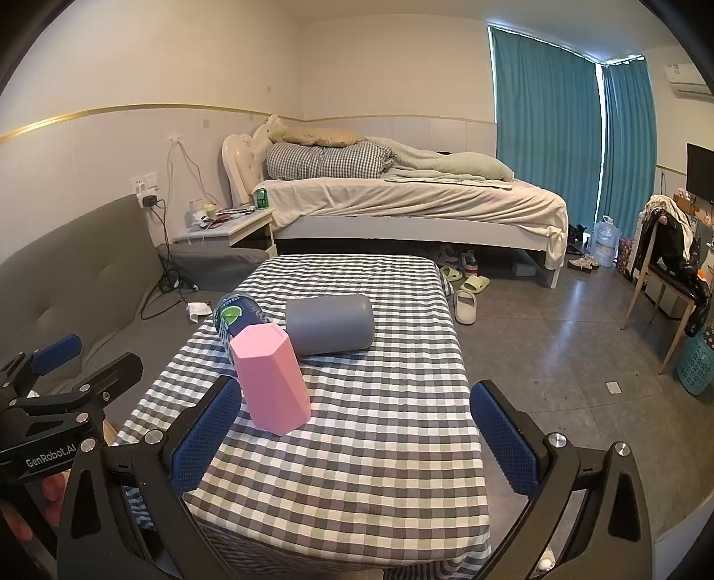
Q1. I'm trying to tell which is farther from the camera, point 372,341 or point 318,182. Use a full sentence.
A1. Between point 372,341 and point 318,182, the object deeper in the scene is point 318,182.

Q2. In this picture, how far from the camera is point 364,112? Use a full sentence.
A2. Seen from the camera, point 364,112 lies at a depth of 2.40 m.

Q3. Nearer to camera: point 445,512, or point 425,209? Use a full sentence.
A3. Between point 425,209 and point 445,512, the nearer to the camera turns out to be point 445,512.

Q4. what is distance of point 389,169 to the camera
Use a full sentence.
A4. Relative to the camera, point 389,169 sits at a depth of 1.80 m.

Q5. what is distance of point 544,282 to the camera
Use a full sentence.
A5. The distance from the camera to point 544,282 comes out to 1.58 m.

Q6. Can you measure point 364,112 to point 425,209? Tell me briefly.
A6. Between point 364,112 and point 425,209, the distance is 1.78 m.

